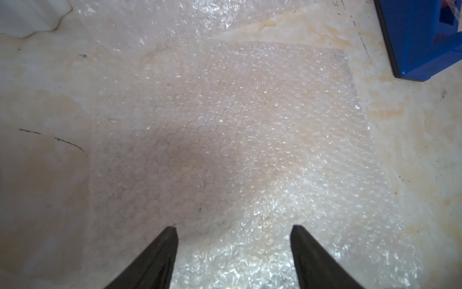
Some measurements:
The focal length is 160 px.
Operator: how far to strafe and how far to raise or lower to aim at the bubble wrap sheet @ (233,147)
Use cm.
Robot: Right by 0.1 centimeters; up by 1.2 centimeters
Operator: If we only count the gripper's forward direction, how far is the bubble wrap sheet @ (233,147) from the fingertips (cm)?
Robot: 7.9 centimeters
